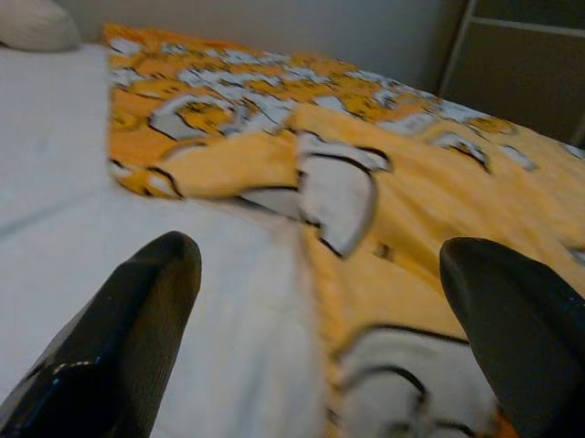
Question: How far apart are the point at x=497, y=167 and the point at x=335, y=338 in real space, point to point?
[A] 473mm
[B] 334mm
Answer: B

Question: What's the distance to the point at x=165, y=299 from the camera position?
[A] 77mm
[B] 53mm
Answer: A

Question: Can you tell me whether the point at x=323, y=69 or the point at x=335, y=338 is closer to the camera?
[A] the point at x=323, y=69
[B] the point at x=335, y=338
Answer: B

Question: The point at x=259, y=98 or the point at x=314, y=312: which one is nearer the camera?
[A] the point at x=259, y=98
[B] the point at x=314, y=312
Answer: B

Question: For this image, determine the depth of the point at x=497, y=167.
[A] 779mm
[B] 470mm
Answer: B

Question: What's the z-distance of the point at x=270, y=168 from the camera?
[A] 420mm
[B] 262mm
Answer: A

